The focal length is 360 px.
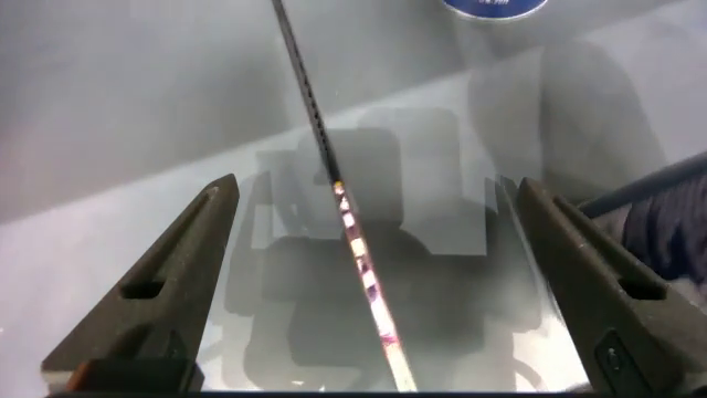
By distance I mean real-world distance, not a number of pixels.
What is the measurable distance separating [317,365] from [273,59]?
0.146 metres

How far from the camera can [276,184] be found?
0.536ft

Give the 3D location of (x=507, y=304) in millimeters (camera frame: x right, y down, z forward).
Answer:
(59, 38, 142)

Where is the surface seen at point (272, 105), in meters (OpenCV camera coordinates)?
(-0.040, -0.050, 0.176)

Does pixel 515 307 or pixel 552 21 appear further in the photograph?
pixel 552 21

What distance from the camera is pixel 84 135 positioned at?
0.177 meters

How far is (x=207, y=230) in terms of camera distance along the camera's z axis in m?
0.102

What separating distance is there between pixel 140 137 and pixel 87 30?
0.079 m

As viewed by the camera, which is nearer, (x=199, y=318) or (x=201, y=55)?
(x=199, y=318)

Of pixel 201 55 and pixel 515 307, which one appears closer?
pixel 515 307

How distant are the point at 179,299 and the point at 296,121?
10.8 centimetres

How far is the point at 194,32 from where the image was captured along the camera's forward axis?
0.192 meters

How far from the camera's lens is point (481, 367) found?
135 millimetres

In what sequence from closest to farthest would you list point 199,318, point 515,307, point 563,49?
point 199,318 → point 515,307 → point 563,49

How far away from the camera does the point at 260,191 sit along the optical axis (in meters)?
0.163

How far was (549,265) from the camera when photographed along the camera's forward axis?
110 mm

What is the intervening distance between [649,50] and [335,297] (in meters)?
0.183

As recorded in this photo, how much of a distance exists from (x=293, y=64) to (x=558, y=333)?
167 millimetres

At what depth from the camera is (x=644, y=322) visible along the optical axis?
0.073 meters

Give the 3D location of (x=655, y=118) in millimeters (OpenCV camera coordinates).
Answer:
(131, -39, 158)

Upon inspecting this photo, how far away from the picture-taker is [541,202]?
0.370ft

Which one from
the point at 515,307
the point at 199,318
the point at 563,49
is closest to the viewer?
the point at 199,318

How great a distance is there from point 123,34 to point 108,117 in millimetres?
51
